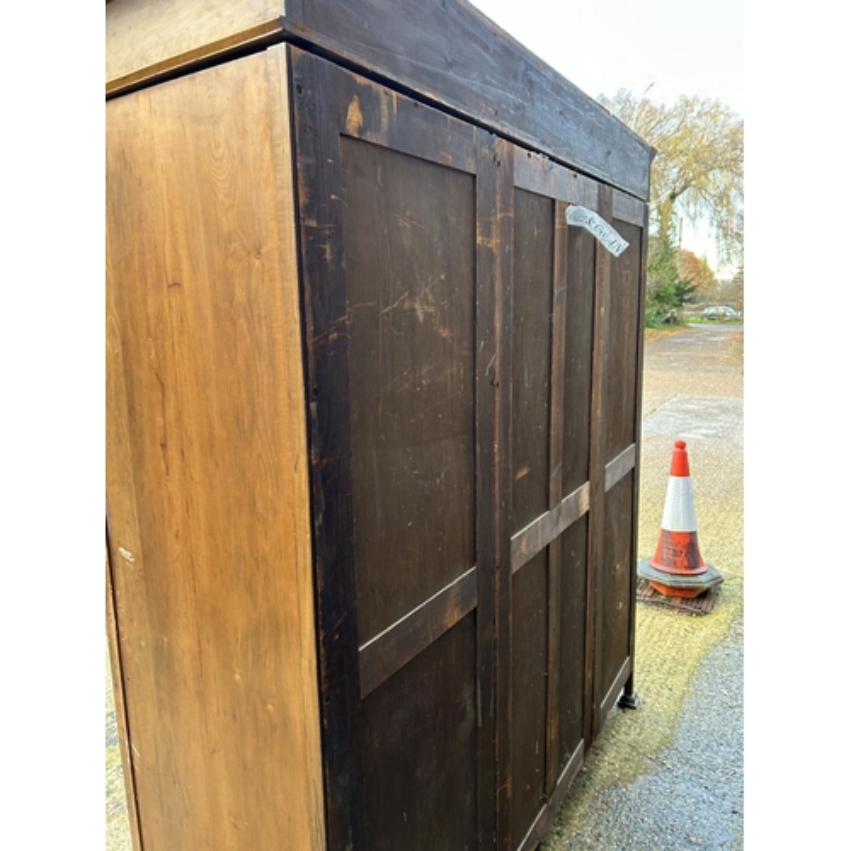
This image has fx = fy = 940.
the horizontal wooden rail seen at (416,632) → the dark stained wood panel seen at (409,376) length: 0.56 meters
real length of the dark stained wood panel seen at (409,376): 0.96 meters
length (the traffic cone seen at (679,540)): 0.72 meters
